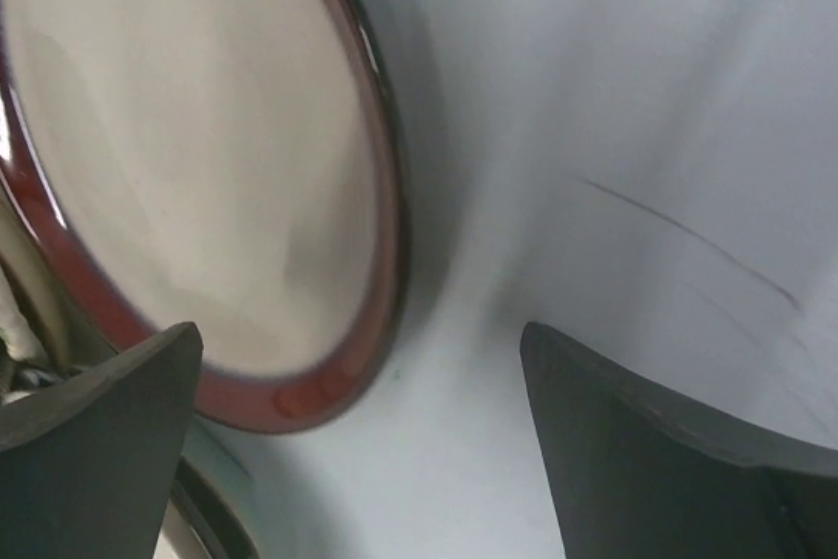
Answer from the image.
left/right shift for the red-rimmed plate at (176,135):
2.2 inches to the left
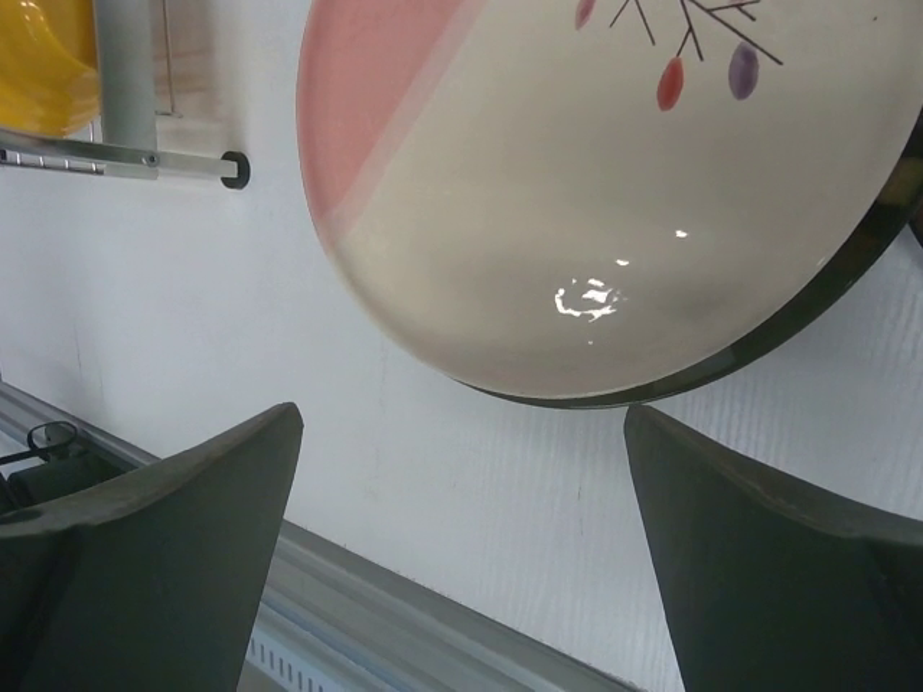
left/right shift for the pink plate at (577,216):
1.5 inches to the right
